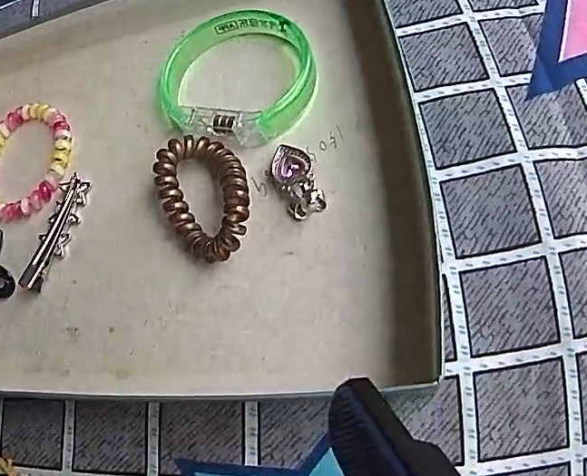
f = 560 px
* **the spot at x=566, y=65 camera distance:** 236 mm
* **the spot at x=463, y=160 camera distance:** 233 mm
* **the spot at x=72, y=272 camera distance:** 253 mm
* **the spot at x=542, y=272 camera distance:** 209 mm
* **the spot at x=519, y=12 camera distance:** 251 mm
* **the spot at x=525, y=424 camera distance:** 193 mm
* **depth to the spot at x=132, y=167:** 264 mm
